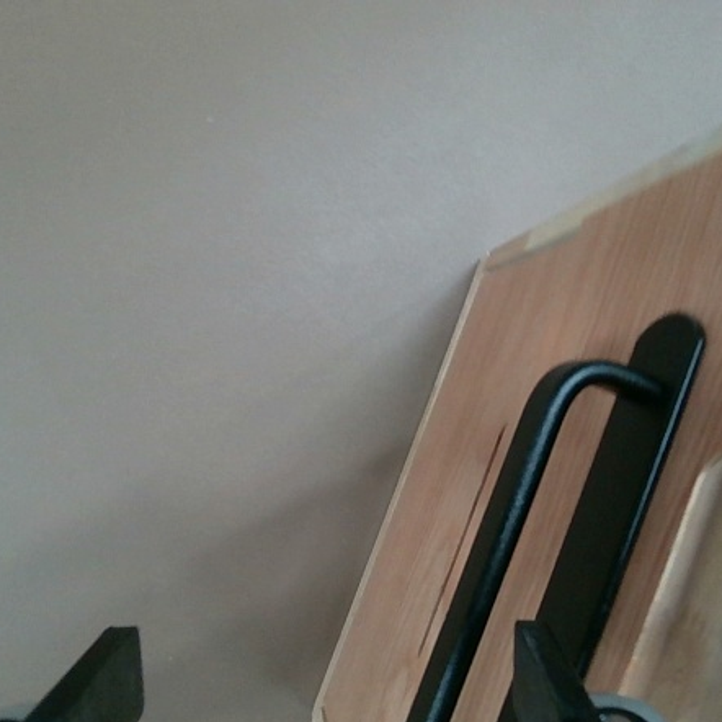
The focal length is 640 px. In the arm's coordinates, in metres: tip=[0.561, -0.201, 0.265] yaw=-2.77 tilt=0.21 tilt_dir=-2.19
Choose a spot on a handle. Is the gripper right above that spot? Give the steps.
Handle: at (650, 384)
Going straight down, the gripper lands at: (282, 460)
Gap right in the image ~ 0.090 m
Gap up in the image ~ 0.055 m
Image right, in the arm's axes = (cos(yaw), sin(yaw)) = (cos(-2.77), sin(-2.77)) = (-0.932, -0.363)
Image up, in the arm's axes = (-sin(yaw), cos(yaw)) = (0.363, -0.932)
Move = gap right * image right + gap up * image up = 0.090 * (-0.932, -0.363) + 0.055 * (0.363, -0.932) = (-0.064, -0.084) m
New position = tip + move = (0.561, -0.201) + (-0.064, -0.084) = (0.497, -0.285) m
Length of the move = sqrt((-0.064)**2 + (-0.084)**2) = 0.106 m
Lined up (within 0.02 m)? 0.106 >= 0.02, so no
